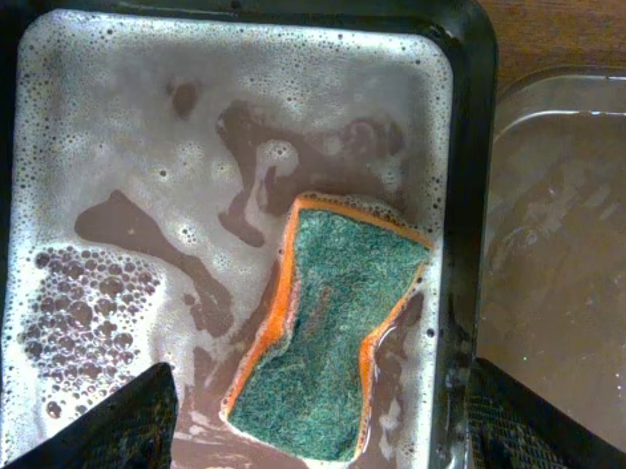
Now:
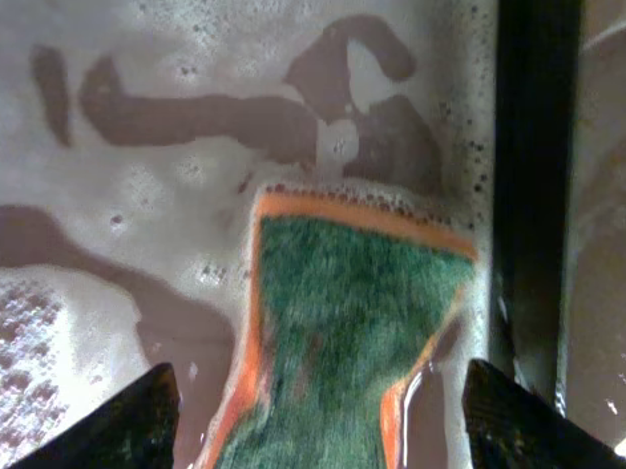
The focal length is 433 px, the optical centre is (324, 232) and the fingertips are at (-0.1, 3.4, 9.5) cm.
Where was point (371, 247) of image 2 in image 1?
[367, 232]
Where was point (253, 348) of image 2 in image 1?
[284, 298]
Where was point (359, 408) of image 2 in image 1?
[351, 338]
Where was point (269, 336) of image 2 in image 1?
[296, 288]
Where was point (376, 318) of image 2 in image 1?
[366, 278]
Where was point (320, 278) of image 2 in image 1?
[333, 250]
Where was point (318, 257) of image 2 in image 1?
[333, 236]
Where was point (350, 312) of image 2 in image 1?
[350, 274]
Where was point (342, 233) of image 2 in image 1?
[349, 222]
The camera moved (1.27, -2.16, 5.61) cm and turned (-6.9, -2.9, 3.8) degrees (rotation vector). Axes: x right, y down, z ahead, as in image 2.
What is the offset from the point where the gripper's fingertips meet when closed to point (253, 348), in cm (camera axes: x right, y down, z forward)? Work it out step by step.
Match in image 1: (284, 298)
Lens distortion: small
Corrected for the turn = (284, 298) rotated by (6.9, 2.9, -3.8) degrees = (309, 247)
Parallax in y = 247 - 348 = -101 px
Pixels from centre = 247 - 232 = 15 px
Depth = (focal length * move down - pixels from centre * move ahead) / parallax = (433 * (-2.16) - 15 * 5.61) / (-101) = (-935.28 - 84.15) / (-101) = -1019.43 / (-101) = 10.1 cm
Right of the camera = (x - centre x) * depth / focal length = (253 - 324) * 10.1 / 433 = -1.7 cm
Down from the camera = (y - centre y) * depth / focal length = (348 - 232) * 10.1 / 433 = 2.7 cm
Offset = (right, down, depth) - fingertips = (-1.7, 2.7, 10.1) - (-0.1, 3.4, 9.5) = (-1.6, -0.7, 0.6) cm
Between the fingers? maybe
